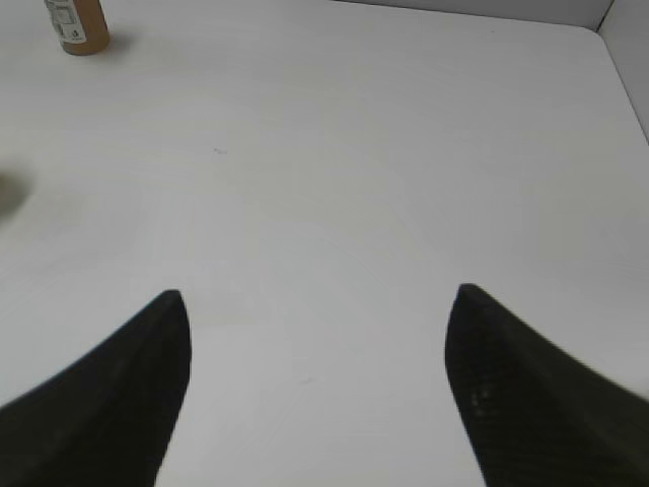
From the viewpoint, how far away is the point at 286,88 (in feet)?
1.639

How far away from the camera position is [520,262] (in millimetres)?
383

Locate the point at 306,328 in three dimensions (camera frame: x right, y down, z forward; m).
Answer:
(-0.014, 0.071, 0.343)

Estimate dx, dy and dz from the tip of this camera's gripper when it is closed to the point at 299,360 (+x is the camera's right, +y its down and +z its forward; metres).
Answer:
(-0.017, 0.064, 0.207)

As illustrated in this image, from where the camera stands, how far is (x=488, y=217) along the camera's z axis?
409 mm

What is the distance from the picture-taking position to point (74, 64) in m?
0.510

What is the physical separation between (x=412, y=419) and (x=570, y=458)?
10.01 inches

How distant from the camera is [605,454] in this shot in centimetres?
6.2

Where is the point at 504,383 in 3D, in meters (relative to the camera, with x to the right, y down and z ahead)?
(0.033, 0.029, 0.093)

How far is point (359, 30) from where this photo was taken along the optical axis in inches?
22.30

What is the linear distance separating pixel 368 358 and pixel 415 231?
11.5 centimetres

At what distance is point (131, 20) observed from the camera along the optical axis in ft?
1.840

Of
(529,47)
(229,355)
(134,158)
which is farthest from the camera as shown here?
(529,47)

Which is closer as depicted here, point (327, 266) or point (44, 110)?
point (327, 266)

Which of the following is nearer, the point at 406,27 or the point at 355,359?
the point at 355,359

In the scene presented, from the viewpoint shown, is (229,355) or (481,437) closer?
(481,437)

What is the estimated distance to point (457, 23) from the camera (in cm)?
58.1

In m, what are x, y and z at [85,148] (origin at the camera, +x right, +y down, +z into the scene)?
(-0.211, -0.067, 0.439)

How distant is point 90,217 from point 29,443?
36.5cm

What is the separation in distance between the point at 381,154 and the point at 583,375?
0.376m

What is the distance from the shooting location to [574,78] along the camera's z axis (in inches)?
20.72

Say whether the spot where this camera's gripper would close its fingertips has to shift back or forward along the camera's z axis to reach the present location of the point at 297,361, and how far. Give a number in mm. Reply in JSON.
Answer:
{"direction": "forward", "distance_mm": 207}

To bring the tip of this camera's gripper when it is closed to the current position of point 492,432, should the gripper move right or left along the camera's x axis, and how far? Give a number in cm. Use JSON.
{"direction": "right", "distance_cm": 3.4}

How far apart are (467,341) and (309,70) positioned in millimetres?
453

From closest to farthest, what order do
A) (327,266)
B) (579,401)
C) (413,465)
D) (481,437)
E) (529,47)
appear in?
(579,401) → (481,437) → (413,465) → (327,266) → (529,47)

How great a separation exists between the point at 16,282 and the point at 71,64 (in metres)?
0.258

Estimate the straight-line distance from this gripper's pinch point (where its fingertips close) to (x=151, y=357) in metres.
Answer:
0.042
